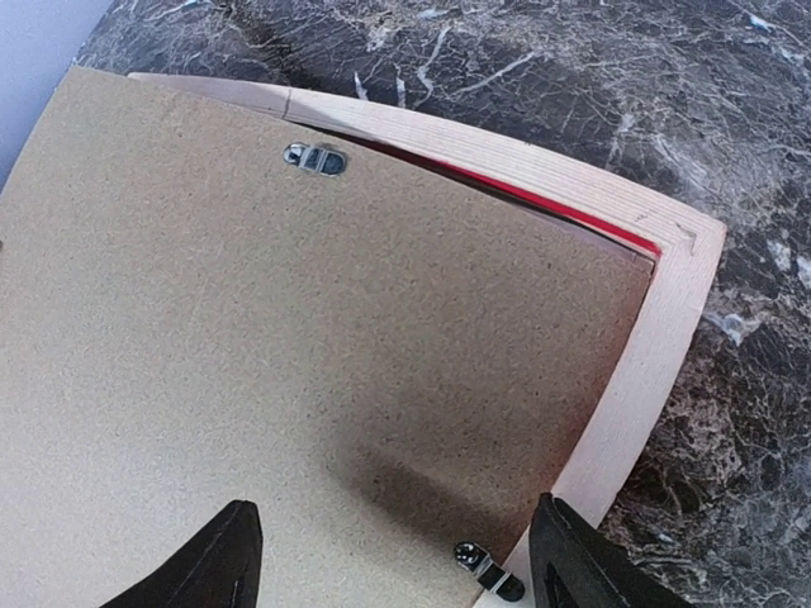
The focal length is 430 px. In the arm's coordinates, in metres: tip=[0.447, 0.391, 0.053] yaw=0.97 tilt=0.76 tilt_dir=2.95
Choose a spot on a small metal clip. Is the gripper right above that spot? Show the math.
Small metal clip: pixel (313, 158)
Where the gripper would land: (419, 509)
Gap right in the image ~ -0.032 m
Gap up in the image ~ 0.108 m
Image right, in the arm's axes = (cos(yaw), sin(yaw)) = (cos(0.97), sin(0.97)) = (0.565, 0.825)
Image up, in the arm's axes = (-sin(yaw), cos(yaw)) = (-0.825, 0.565)
Move = gap right * image right + gap up * image up = -0.032 * (0.565, 0.825) + 0.108 * (-0.825, 0.565) = (-0.107, 0.035) m
Goal = tip + move = (0.447, 0.391) + (-0.107, 0.035) = (0.340, 0.426) m
Length of the move = sqrt((-0.107)**2 + 0.035**2) = 0.113 m
Lined up (within 0.02 m)? 0.113 >= 0.02, so no
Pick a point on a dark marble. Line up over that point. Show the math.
Dark marble: pixel (682, 95)
Where the gripper would land: (419, 509)
Gap right in the image ~ 0.098 m
Gap up in the image ~ 0.129 m
Image right, in the arm's axes = (cos(yaw), sin(yaw)) = (cos(0.97), sin(0.97)) = (0.565, 0.825)
Image up, in the arm's axes = (-sin(yaw), cos(yaw)) = (-0.825, 0.565)
Move = gap right * image right + gap up * image up = 0.098 * (0.565, 0.825) + 0.129 * (-0.825, 0.565) = (-0.051, 0.154) m
Goal = tip + move = (0.447, 0.391) + (-0.051, 0.154) = (0.396, 0.545) m
Length of the move = sqrt((-0.051)**2 + 0.154**2) = 0.162 m
Already lined up (within 0.02 m)? 0.162 >= 0.02, so no
